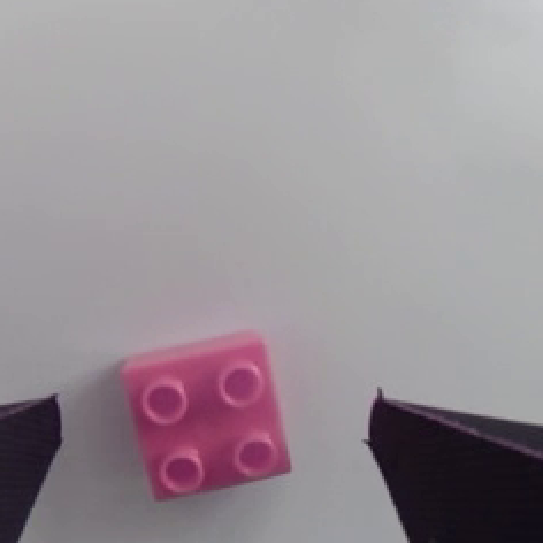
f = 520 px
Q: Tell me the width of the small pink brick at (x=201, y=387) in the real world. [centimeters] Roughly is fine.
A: Roughly 3 centimeters.
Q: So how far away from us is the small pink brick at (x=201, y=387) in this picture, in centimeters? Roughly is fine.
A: Roughly 11 centimeters.
